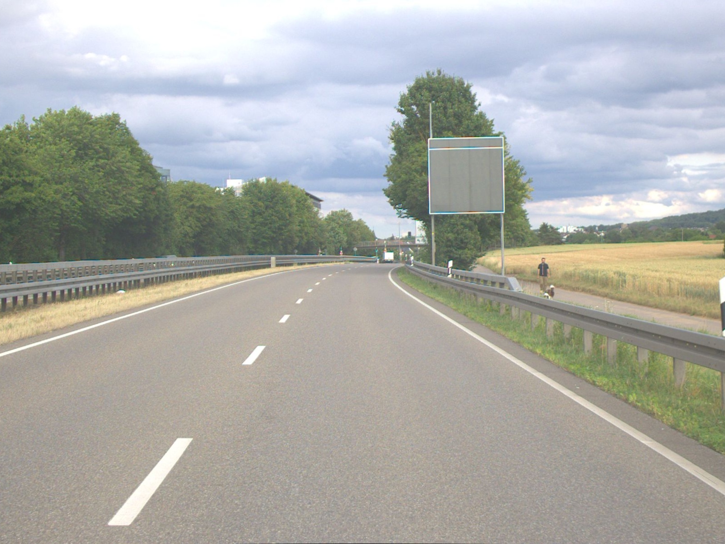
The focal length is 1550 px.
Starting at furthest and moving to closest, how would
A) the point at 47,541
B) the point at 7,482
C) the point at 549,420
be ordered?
the point at 549,420, the point at 7,482, the point at 47,541

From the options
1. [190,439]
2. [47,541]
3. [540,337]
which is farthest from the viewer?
[540,337]

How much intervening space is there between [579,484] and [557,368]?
9.46 m

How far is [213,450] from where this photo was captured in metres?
11.5

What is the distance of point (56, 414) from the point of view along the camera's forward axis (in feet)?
45.7

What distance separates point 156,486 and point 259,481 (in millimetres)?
658

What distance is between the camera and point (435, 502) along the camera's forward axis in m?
9.16

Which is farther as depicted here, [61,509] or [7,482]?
[7,482]

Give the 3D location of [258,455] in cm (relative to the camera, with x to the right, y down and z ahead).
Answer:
(-76, 133, 1132)

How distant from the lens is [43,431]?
12612mm

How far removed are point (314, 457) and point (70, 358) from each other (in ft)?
32.2

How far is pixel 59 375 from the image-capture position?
1784cm

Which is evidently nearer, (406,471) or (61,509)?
(61,509)

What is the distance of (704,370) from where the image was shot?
1618 centimetres

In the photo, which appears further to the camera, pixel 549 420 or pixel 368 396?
pixel 368 396

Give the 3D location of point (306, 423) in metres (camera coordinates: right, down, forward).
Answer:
(-0.49, 1.29, 13.32)

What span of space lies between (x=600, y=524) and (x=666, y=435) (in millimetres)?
4176

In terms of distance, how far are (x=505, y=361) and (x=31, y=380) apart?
6341 mm

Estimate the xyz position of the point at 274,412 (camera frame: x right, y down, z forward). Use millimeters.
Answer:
(-793, 1263, 14038)

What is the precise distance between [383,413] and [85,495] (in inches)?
200

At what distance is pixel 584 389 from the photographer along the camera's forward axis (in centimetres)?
1646

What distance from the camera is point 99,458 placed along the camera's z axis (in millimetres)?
10960

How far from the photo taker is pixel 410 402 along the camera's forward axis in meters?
15.1
